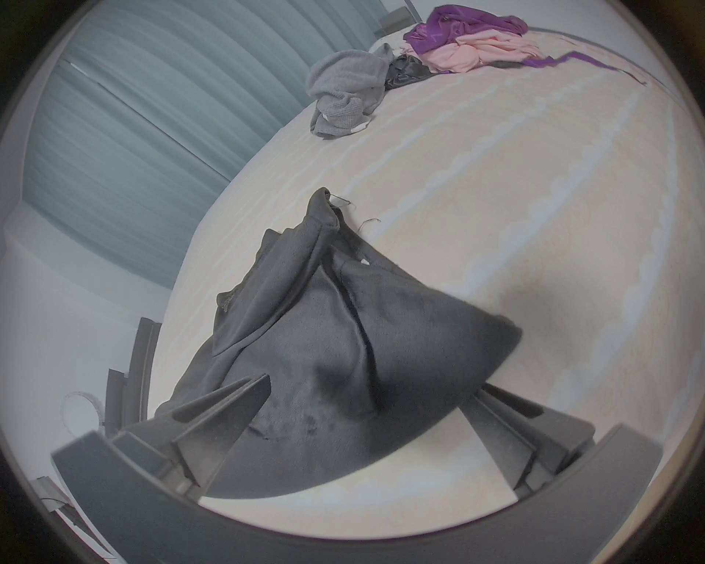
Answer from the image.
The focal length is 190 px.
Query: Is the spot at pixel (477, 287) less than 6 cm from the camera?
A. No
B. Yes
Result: A
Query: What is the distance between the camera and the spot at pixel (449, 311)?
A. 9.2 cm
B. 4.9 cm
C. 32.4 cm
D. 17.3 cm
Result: A
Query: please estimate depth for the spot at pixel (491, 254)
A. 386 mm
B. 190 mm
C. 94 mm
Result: C
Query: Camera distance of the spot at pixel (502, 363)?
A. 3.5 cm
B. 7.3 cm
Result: B
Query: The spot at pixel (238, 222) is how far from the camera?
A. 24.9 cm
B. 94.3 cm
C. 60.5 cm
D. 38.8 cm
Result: D
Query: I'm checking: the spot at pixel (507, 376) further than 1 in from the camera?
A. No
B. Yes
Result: B
